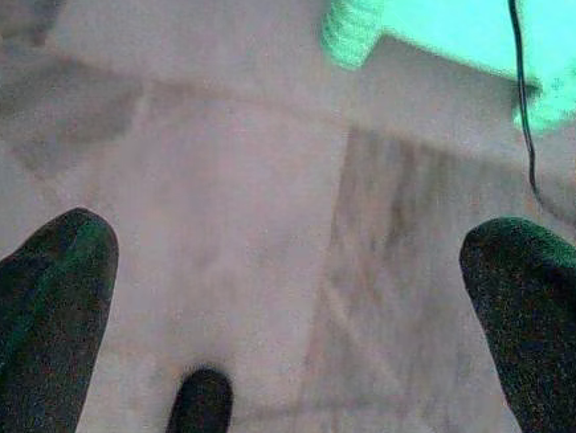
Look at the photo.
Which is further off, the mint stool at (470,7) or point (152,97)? point (152,97)
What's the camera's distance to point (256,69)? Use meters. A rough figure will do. 0.73 meters
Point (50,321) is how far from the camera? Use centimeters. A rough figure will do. 7 centimeters
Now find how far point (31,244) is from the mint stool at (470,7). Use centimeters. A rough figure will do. 56 centimeters
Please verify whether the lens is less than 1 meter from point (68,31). yes
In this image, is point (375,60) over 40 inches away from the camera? no
